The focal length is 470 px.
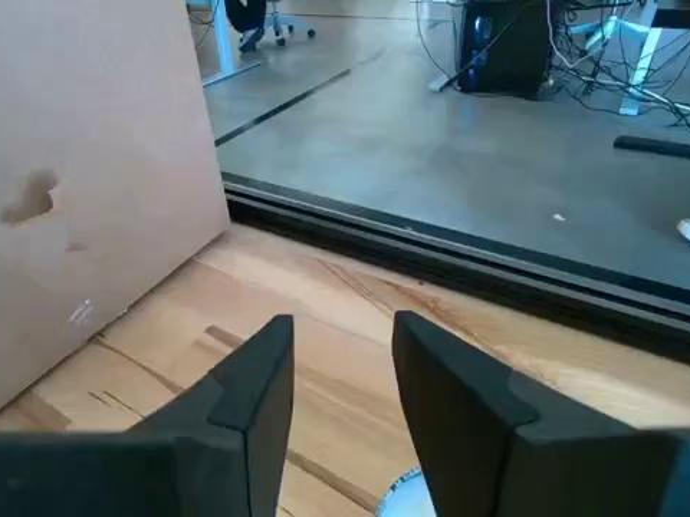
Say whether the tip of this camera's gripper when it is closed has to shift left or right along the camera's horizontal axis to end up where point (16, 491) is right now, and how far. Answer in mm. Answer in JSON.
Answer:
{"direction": "left", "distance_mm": 26}

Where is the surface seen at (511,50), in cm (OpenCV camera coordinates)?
(69.9, -88.2, 203.8)

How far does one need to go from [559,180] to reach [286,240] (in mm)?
1452

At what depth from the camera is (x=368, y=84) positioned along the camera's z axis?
2414 millimetres

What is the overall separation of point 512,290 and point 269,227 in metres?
0.18

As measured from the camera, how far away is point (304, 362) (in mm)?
257

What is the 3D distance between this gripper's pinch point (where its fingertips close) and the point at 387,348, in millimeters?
161

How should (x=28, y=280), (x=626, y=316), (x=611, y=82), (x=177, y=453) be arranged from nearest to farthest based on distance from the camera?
1. (x=177, y=453)
2. (x=28, y=280)
3. (x=626, y=316)
4. (x=611, y=82)

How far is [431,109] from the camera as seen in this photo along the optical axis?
2122mm

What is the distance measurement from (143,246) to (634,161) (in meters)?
1.82

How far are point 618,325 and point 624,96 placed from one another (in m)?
2.32

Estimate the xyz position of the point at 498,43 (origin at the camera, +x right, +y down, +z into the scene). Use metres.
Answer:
(0.648, -0.917, 2.046)

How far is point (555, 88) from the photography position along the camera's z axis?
2.30 m

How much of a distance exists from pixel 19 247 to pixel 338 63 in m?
2.75

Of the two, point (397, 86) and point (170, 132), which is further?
point (397, 86)

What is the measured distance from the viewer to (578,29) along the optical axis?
2.13 metres

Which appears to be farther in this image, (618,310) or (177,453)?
(618,310)

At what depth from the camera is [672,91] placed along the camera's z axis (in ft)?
6.84

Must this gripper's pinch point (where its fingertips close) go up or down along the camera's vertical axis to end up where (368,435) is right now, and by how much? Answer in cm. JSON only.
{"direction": "down", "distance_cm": 6.4}

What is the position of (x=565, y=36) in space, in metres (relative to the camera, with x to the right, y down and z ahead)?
(0.947, -0.959, 2.090)

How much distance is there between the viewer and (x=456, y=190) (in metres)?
1.53

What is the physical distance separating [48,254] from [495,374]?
23.0 cm

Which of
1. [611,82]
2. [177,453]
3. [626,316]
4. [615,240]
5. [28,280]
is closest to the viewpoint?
[177,453]

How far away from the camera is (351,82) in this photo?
2.44m

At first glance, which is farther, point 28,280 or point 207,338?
point 207,338

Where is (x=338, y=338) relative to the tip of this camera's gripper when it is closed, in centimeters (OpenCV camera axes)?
(-0.5, 2.7, 16.3)

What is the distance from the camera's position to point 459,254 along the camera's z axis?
1.032 ft
